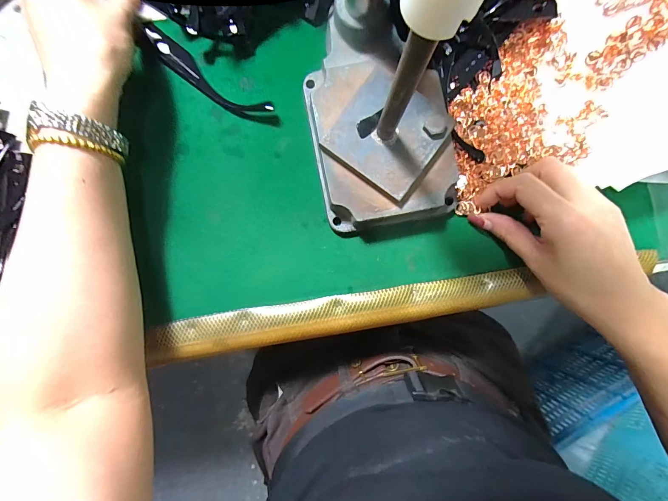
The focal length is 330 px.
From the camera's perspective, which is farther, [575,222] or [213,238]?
[213,238]

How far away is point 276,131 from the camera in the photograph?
298 millimetres

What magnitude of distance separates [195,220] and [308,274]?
0.11m

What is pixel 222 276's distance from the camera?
0.961 ft

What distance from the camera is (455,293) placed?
291mm

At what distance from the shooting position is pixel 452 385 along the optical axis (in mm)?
337

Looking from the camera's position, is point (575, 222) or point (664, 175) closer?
point (575, 222)

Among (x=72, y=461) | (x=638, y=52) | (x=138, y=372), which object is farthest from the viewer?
(x=638, y=52)

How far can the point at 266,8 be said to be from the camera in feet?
0.97

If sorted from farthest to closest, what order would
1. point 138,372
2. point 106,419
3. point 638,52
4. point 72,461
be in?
point 638,52 > point 138,372 > point 106,419 > point 72,461

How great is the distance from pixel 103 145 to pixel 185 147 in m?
0.08

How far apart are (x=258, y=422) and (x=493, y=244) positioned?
370mm

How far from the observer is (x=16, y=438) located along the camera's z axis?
18.9cm

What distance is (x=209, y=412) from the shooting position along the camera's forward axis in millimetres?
1144

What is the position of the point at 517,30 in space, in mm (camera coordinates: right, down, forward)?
(162, -195, 290)

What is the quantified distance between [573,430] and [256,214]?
948 mm

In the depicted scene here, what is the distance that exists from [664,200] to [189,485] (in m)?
1.41

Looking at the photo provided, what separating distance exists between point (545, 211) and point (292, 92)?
23.1cm

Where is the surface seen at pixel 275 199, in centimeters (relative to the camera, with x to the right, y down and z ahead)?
(-5.2, -4.5, 29.3)

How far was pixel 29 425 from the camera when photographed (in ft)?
0.63

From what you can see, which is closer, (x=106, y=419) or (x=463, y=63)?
(x=106, y=419)

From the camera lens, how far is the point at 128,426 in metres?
0.22

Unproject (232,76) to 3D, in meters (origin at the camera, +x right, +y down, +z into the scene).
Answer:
(-0.093, -0.159, 0.300)
